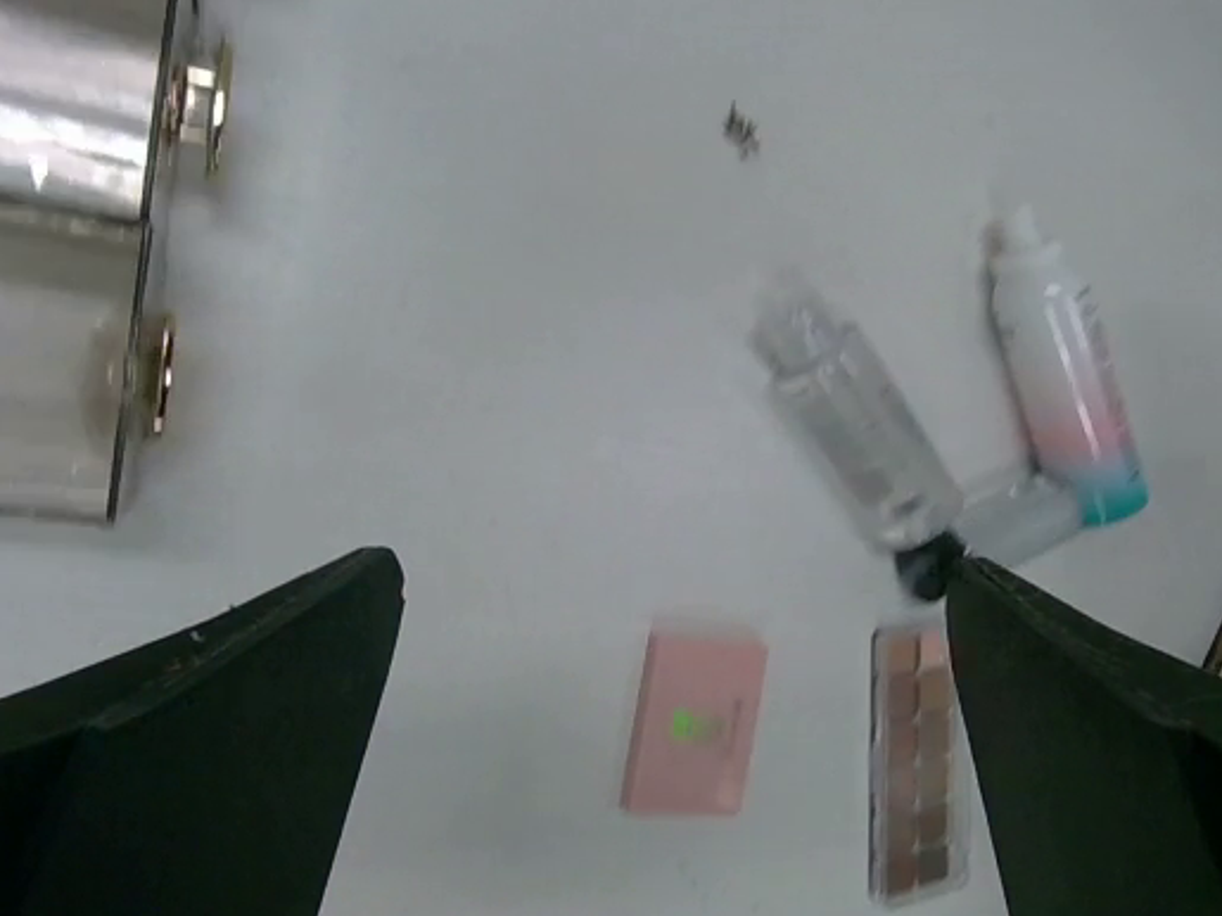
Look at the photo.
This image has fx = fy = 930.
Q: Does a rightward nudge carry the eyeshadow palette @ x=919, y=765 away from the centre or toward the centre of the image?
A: away from the centre
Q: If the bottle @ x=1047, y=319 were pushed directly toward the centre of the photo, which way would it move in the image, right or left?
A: left
